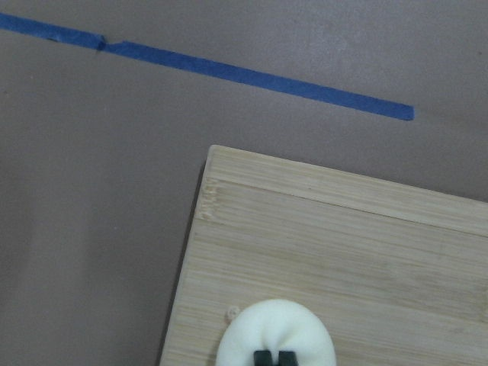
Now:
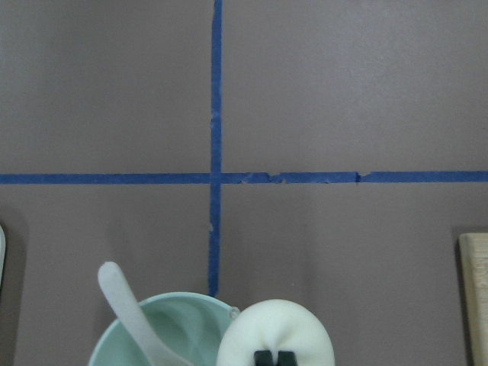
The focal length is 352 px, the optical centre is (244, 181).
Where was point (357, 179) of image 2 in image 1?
[100, 46]
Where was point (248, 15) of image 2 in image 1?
out of view
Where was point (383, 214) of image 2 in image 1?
[119, 100]
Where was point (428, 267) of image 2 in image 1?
[158, 183]
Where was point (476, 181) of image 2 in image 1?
[259, 85]
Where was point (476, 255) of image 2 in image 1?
[212, 174]
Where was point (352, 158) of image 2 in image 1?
[103, 17]
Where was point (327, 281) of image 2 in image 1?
[9, 174]
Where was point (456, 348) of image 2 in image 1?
[158, 299]
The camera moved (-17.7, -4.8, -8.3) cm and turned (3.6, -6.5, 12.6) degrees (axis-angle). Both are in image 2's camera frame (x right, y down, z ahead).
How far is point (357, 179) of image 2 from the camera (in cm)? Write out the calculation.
In image 1: (100, 46)
Lens distortion: small
With the camera's turn undone = (100, 46) rotated by (-3.6, 6.5, -12.6) degrees = (125, 104)
Disparity in x = 125 - 357 = -232 px
Pixels from centre = 125 - 244 = -119 px
Depth = (focal length · move right - pixels from centre · move ahead) / disparity = (352 · (-17.7) - (-119) · (-8.3)) / (-232) = (-6230.4 - 987.7) / (-232) = -7218.1 / (-232) = 31.1 cm
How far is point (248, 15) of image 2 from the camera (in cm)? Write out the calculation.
In image 1: out of view, so can't triangulate
Depth ≈ 35.1 cm
